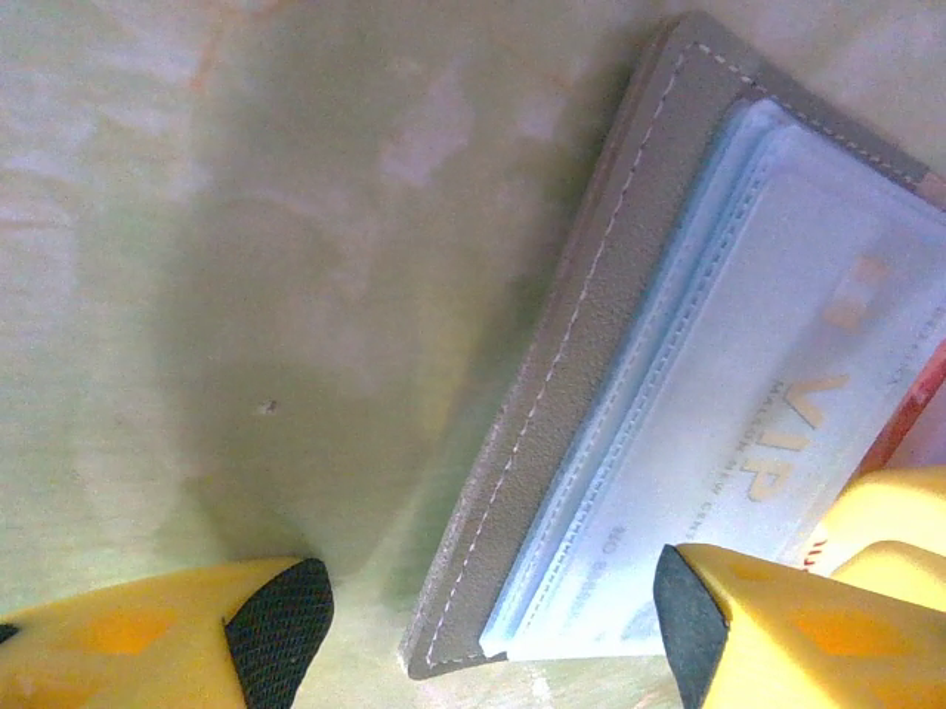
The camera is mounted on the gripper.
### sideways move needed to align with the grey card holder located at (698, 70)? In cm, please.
Right by 2.5 centimetres

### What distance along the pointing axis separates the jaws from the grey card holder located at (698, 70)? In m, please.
0.007 metres

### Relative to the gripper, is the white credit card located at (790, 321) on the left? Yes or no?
No

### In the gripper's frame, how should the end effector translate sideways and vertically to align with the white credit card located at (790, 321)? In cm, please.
Right by 4.7 centimetres / up by 3.4 centimetres

